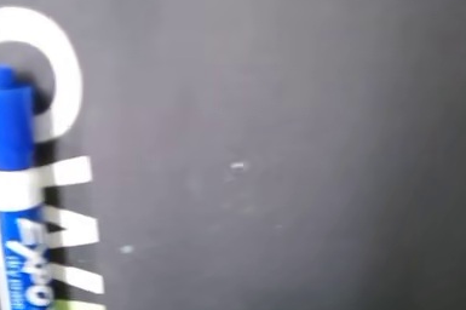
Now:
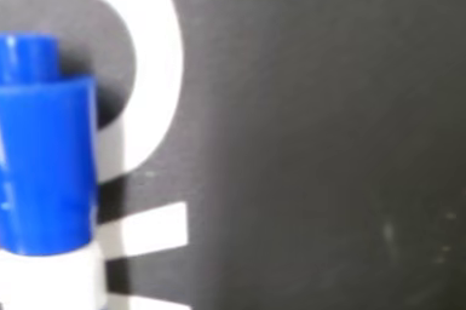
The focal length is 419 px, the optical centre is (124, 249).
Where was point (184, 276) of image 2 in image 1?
[91, 201]
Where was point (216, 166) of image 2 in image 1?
[101, 138]
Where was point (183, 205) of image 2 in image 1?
[87, 158]
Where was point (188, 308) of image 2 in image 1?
[95, 220]
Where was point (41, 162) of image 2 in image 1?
[1, 126]
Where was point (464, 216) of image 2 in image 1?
[236, 178]
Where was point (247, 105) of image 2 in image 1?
[115, 107]
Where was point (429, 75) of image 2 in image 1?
[205, 98]
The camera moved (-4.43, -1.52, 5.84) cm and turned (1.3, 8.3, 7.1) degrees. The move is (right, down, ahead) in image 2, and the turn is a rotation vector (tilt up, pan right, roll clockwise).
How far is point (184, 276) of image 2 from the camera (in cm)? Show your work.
Same point in image 1: (91, 201)
Lens distortion: small
Without the rotation = (91, 201) rotated by (-1.3, -8.3, -7.1) degrees = (24, 218)
Parallax in x = 24 - 184 = -160 px
Pixels from centre = 24 - 124 = -100 px
Depth = (focal length * move right - pixels from centre * move ahead) / parallax = (419 * (-4.43) - (-100) * 5.84) / (-160) = (-1856.17 - (-584)) / (-160) = -1272.17 / (-160) = 8.0 cm
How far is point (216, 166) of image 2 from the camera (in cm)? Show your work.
Same point in image 1: (101, 138)
Lens distortion: small
Without the rotation = (101, 138) rotated by (-1.3, -8.3, -7.1) degrees = (26, 153)
Parallax in x = 26 - 216 = -190 px
Pixels from centre = 26 - 124 = -98 px
Depth = (focal length * move right - pixels from centre * move ahead) / parallax = (419 * (-4.43) - (-98) * 5.84) / (-190) = (-1856.17 - (-572.32)) / (-190) = -1283.85 / (-190) = 6.8 cm
